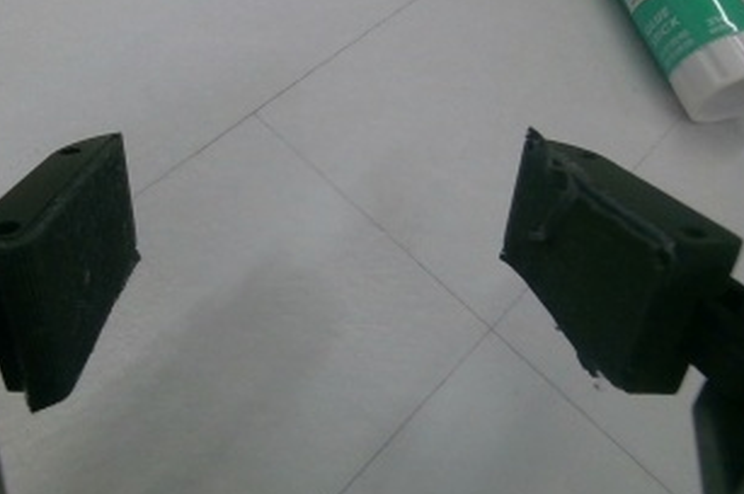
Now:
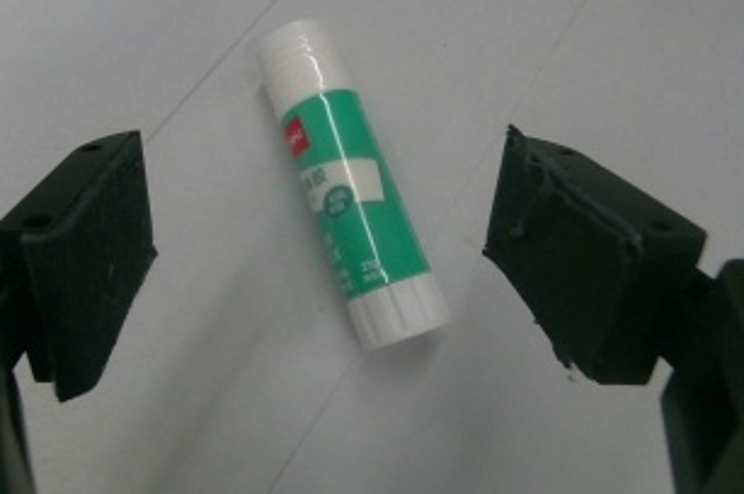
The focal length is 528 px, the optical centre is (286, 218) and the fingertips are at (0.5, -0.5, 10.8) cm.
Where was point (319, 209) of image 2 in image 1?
out of view
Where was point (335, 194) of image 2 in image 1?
out of view
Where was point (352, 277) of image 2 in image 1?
[694, 34]
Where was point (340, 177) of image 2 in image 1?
out of view
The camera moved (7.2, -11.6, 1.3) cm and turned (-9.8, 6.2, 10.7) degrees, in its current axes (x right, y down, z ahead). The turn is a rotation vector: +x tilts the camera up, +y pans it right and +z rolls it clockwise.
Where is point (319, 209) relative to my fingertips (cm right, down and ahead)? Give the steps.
Match in image 1: out of view, so can't triangulate
Depth by eye ≈ 14.8 cm
Right of the camera = (x − centre x) × depth ÷ focal length = (319 − 286) × 14.8 ÷ 528 = 0.9 cm
Down from the camera = (y − centre y) × depth ÷ focal length = (209 − 218) × 14.8 ÷ 528 = -0.3 cm
From the fingertips = (right, down, depth) − fingertips = (0.9, -0.3, 14.8) − (0.5, -0.5, 10.8) = (0.4, 0.2, 4.0) cm
Would closing now pinch that exact spot? no
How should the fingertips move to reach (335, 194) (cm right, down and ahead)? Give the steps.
Match in image 1: out of view, so can't triangulate
Depth by eye ≈ 14.3 cm
Right of the camera = (x − centre x) × depth ÷ focal length = (335 − 286) × 14.3 ÷ 528 = 1.3 cm
Down from the camera = (y − centre y) × depth ÷ focal length = (194 − 218) × 14.3 ÷ 528 = -0.7 cm
From the fingertips = (right, down, depth) − fingertips = (1.3, -0.7, 14.3) − (0.5, -0.5, 10.8) = (0.8, -0.2, 3.5) cm
Would closing now pinch that exact spot? no
